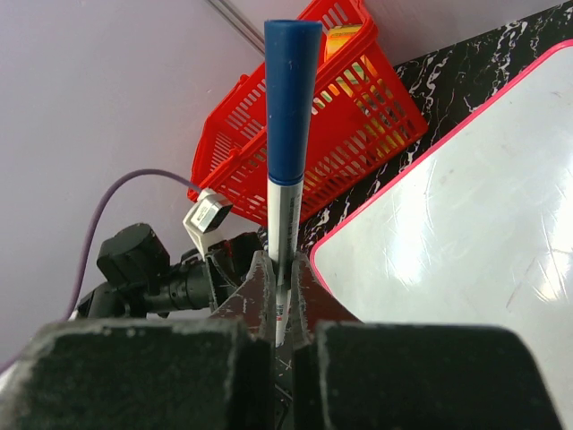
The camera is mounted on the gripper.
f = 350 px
The distance separating the surface at x=107, y=235 and the surface at x=111, y=100 is roughly 290 mm.
The surface at x=197, y=142 is at a depth of 863 mm.
The distance between the lens and the surface at x=107, y=235 is 761 mm.
The surface at x=116, y=28 appears at a camera distance of 746 mm.
The range from the camera to the surface at x=115, y=181 is 754 mm.
